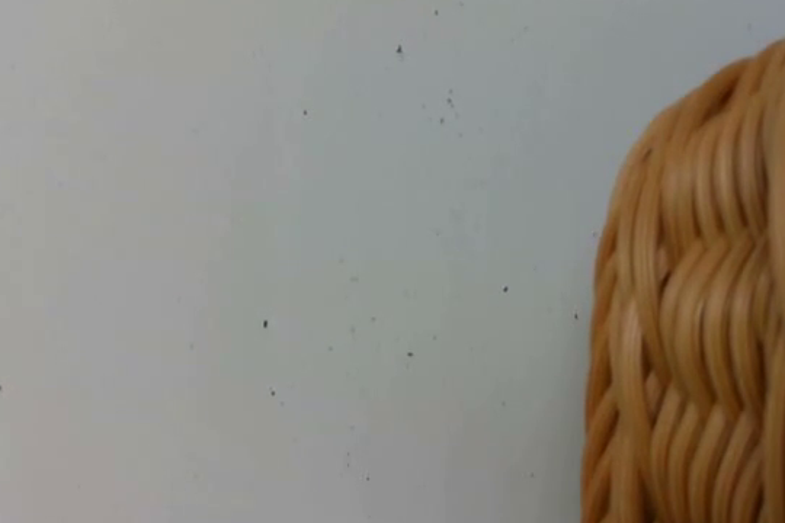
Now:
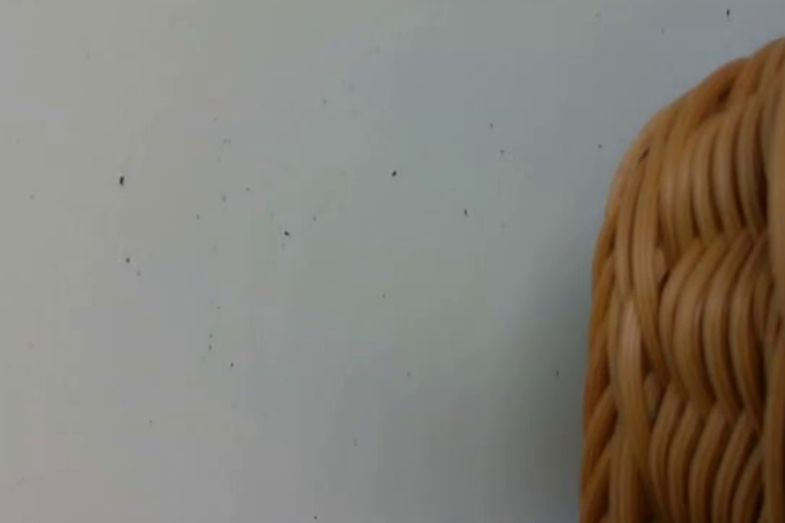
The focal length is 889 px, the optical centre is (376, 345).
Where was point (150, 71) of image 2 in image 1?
[286, 226]
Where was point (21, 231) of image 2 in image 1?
[183, 376]
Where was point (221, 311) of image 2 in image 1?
[356, 431]
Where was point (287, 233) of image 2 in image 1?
[411, 354]
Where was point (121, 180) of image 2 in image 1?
[264, 322]
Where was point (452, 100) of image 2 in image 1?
[557, 218]
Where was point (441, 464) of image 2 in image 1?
out of view
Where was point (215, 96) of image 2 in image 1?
[342, 240]
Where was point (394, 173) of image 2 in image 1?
[507, 290]
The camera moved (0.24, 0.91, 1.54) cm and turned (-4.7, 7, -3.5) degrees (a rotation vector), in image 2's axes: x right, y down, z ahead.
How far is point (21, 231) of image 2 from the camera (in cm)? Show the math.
In image 1: (183, 376)
Lens distortion: small
With the camera's turn undone = (183, 376) rotated by (4.7, -7, 3.5) degrees = (66, 287)
Parallax in y = 287 - 231 = 56 px
Pixels from centre = 287 - 345 = -58 px
Depth = (focal length * move down - pixels from centre * move ahead) / parallax = (889 * 0.91 - (-58) * 1.54) / 56 = (808.99 - (-89.32)) / 56 = 898.31 / 56 = 16.0 cm
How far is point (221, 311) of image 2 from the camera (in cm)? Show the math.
In image 1: (356, 431)
Lens distortion: small
With the camera's turn undone = (356, 431) rotated by (4.7, -7, 3.5) degrees = (244, 354)
Parallax in y = 354 - 311 = 43 px
Pixels from centre = 354 - 345 = 9 px
Depth = (focal length * move down - pixels from centre * move ahead) / parallax = (889 * 0.91 - 9 * 1.54) / 43 = (808.99 - 13.86) / 43 = 795.13 / 43 = 18.5 cm
